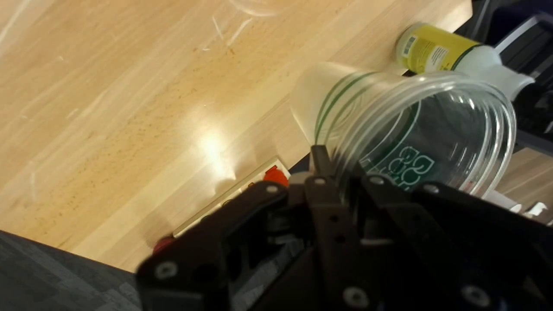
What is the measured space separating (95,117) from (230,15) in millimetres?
200

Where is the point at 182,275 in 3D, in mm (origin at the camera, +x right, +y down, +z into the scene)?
(-24, 30, 81)

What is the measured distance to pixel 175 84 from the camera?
1.276 feet

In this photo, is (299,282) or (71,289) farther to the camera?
(71,289)

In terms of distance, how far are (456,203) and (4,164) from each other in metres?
0.46

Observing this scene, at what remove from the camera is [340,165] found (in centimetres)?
15.0

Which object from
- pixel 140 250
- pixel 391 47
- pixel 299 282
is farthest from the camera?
pixel 140 250

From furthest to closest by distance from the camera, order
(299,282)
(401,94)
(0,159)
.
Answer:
(0,159), (401,94), (299,282)

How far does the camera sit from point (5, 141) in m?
0.35

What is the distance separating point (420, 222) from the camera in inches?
3.72

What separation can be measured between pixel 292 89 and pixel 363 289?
1.350ft

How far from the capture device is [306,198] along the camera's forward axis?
11.6 centimetres

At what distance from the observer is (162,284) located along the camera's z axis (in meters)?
0.08

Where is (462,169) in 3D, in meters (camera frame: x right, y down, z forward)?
(0.112, 0.008, 0.192)

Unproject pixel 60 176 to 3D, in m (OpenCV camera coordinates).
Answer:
(-0.274, 0.025, 0.401)

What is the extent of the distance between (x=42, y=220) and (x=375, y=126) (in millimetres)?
468

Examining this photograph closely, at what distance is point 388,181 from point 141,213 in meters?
0.44

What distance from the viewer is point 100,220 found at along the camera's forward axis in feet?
1.52

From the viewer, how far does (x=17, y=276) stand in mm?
1570

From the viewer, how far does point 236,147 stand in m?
0.48

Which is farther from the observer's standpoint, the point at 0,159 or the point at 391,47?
the point at 391,47

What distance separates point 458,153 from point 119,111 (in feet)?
1.18

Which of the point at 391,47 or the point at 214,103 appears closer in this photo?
the point at 214,103
